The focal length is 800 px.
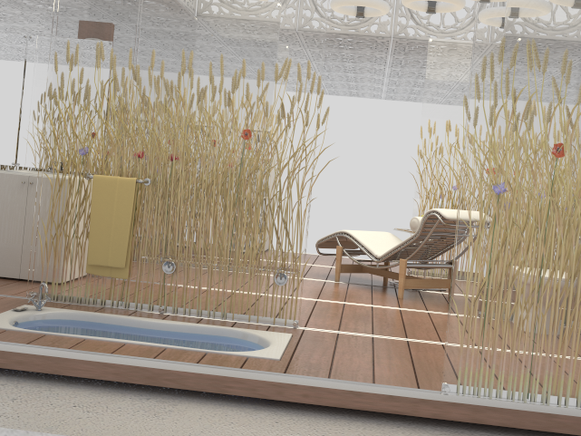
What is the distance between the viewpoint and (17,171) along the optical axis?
6093 millimetres

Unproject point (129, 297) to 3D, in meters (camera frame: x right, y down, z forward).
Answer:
(-1.05, 0.52, 5.28)

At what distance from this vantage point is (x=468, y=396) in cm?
388

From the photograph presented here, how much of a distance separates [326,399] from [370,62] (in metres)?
8.84

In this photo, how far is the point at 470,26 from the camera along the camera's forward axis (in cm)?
992

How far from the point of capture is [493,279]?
381cm

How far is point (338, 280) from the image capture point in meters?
7.69

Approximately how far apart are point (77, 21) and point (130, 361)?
2.41m

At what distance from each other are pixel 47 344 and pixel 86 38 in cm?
212

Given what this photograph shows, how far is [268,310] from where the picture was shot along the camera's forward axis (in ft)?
17.0

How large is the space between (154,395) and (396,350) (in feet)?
4.97

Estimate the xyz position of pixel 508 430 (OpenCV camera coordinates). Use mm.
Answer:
(1061, 1032, 3967)

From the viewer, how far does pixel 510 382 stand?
383cm

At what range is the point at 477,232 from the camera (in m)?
3.81

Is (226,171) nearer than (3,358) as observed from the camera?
No

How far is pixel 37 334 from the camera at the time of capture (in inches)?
173

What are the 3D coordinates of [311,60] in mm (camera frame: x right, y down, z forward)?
(133, -1009, 5094)

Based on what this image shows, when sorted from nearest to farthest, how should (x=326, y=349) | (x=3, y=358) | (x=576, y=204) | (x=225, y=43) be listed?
(x=576, y=204) → (x=3, y=358) → (x=326, y=349) → (x=225, y=43)

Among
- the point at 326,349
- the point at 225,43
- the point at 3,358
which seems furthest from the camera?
the point at 225,43

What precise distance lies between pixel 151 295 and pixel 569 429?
2685 mm

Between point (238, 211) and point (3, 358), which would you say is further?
point (238, 211)

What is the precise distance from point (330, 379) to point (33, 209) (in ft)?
10.1

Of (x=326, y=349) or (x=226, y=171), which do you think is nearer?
(x=326, y=349)
